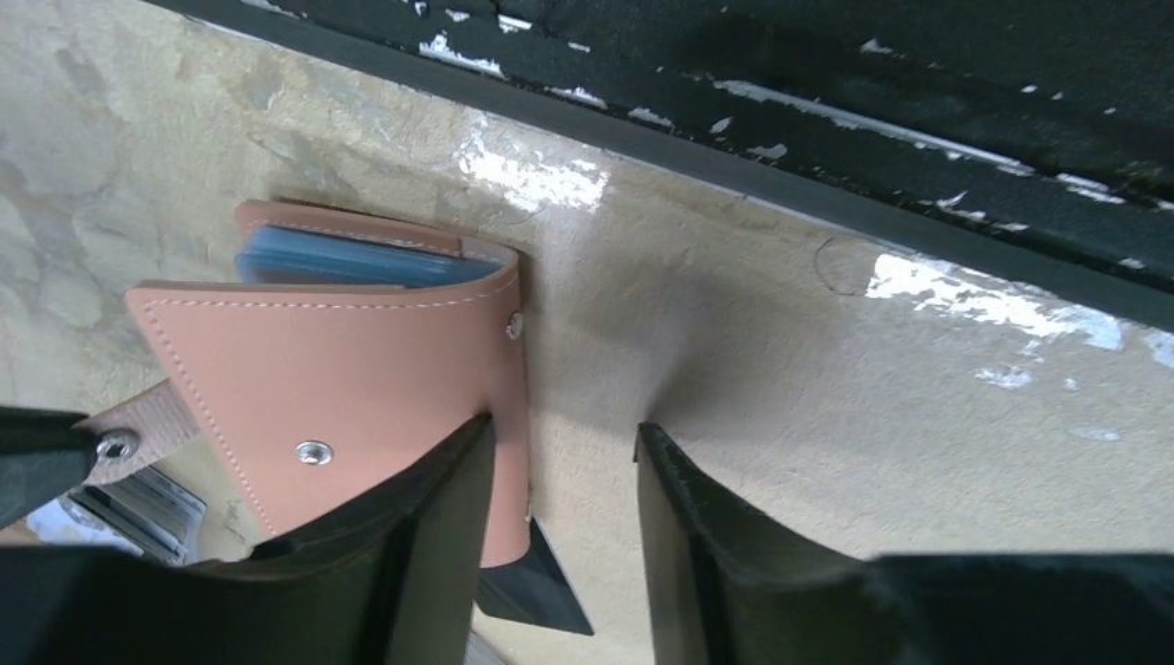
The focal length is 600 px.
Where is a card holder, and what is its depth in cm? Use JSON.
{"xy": [344, 370], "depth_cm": 13.4}
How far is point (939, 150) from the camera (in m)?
0.091
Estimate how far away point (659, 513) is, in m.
0.104
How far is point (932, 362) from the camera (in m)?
0.116
